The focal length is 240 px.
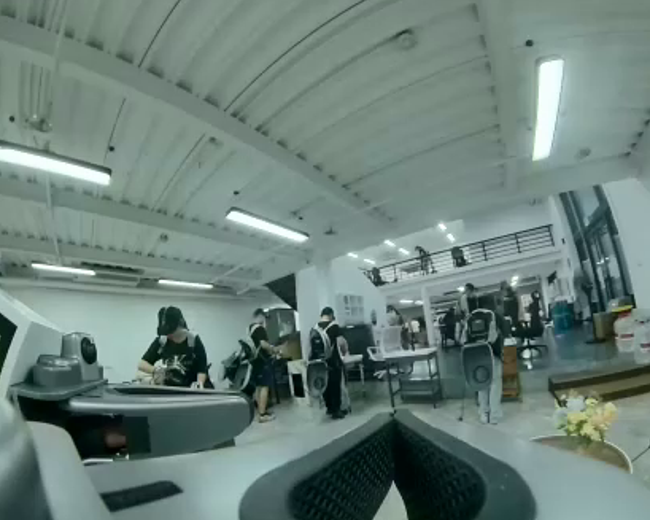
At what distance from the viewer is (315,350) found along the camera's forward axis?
10.695ft

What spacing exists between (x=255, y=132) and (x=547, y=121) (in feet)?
7.664

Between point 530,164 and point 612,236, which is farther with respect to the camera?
point 612,236

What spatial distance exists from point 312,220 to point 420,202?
5.200 ft

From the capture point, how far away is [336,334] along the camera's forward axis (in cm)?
335.6

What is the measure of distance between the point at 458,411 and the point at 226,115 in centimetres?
373.1

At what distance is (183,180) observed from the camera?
249.1 cm

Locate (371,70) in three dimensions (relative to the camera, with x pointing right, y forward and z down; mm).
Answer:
(243, 1477, -1329)

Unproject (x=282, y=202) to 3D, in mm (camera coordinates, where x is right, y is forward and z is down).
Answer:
(-549, 3127, -720)

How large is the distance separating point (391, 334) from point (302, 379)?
1.727 metres

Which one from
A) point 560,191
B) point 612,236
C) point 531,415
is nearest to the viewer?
point 531,415

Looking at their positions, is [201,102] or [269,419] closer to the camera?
[201,102]

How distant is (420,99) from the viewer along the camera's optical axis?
1672mm

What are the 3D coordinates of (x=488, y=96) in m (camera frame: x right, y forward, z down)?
(1.227, 1.510, -1.415)

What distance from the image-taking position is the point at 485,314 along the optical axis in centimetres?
186.9

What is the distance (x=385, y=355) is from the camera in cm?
321.8

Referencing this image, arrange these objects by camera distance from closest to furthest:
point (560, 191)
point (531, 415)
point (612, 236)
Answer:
point (531, 415)
point (560, 191)
point (612, 236)

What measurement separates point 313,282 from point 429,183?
286.8cm

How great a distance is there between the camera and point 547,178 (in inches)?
89.93

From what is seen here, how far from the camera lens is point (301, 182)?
2.461 meters

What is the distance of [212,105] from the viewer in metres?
1.695

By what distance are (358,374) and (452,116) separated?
383.2 centimetres

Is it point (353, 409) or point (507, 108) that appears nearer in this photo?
point (507, 108)
